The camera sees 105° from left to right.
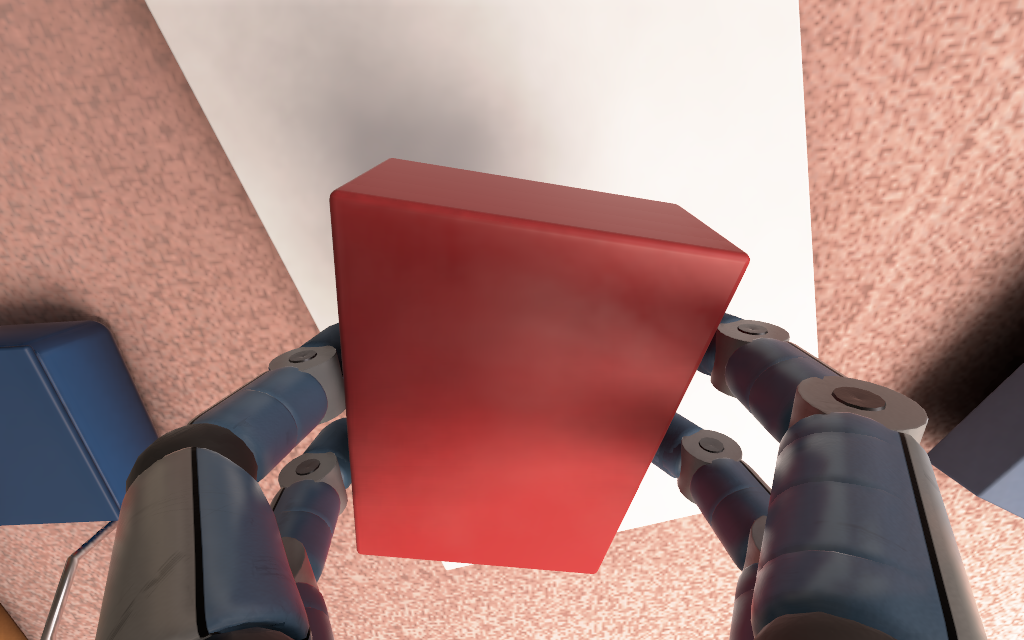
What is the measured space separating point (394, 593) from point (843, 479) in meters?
0.412

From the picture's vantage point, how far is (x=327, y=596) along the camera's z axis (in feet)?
1.190

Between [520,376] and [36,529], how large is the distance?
49.9 cm

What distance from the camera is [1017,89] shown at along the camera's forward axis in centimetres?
21.6

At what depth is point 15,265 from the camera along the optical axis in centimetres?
25.6

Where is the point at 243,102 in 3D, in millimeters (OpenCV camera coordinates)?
(-140, -113, 205)

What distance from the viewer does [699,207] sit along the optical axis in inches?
8.73

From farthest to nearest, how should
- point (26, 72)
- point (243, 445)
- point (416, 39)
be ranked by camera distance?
1. point (26, 72)
2. point (416, 39)
3. point (243, 445)

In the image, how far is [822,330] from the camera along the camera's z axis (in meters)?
0.266

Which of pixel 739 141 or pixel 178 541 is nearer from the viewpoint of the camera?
pixel 178 541

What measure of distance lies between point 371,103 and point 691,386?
25.4cm

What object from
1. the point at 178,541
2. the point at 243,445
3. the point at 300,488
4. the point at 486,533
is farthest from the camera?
the point at 486,533

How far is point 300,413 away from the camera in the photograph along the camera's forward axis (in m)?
0.090

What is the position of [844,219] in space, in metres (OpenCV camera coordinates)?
(0.203, -0.061, 0.241)

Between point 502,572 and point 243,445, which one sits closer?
point 243,445

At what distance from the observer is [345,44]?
0.196 metres

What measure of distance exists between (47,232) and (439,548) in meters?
0.317

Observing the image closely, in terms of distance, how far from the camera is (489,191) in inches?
3.84

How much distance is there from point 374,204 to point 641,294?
60mm

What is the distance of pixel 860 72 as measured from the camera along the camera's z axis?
0.701ft

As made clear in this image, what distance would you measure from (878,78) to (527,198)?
9.80 inches

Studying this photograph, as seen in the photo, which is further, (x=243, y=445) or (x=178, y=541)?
(x=243, y=445)

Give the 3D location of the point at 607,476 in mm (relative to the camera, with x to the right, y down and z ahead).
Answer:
(29, 48, 120)
